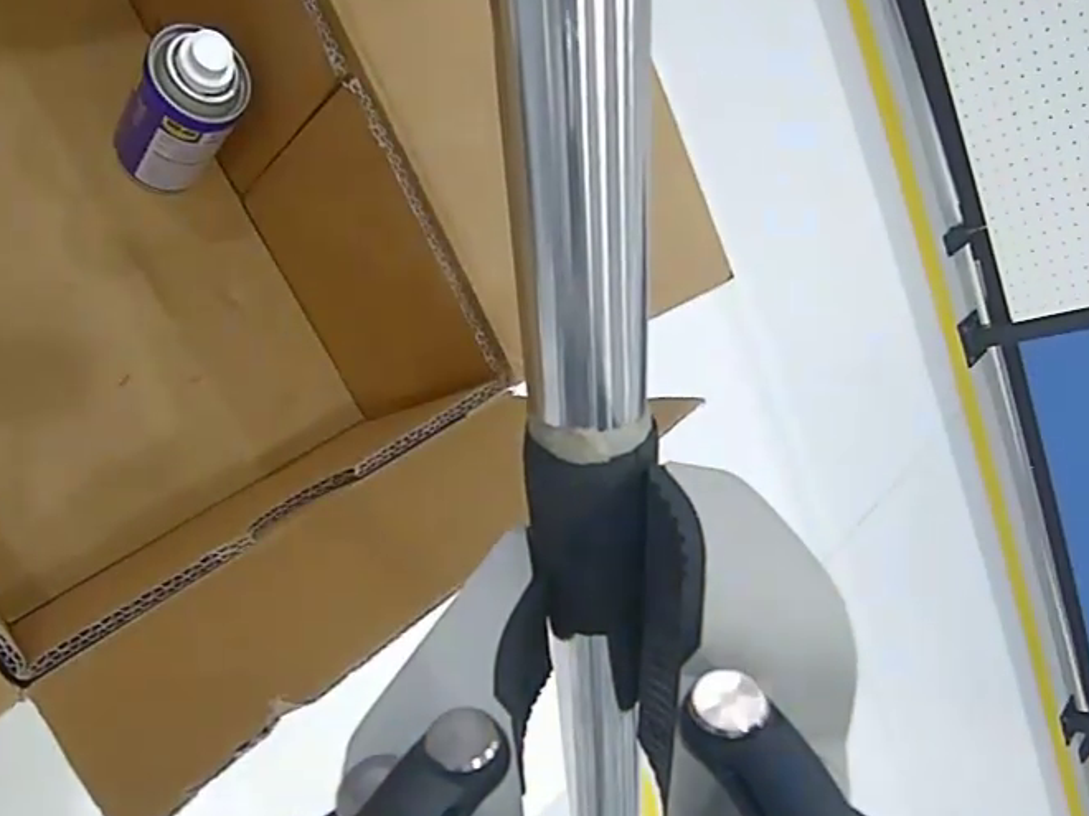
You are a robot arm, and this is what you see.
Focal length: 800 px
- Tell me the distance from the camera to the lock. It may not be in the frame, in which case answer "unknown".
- unknown
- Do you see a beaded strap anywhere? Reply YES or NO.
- NO
- At which pixel can you see a small purple spray can, and how far away, in cm? It may not be in the frame, in which case answer "unknown".
- <180, 104>, 34.6 centimeters
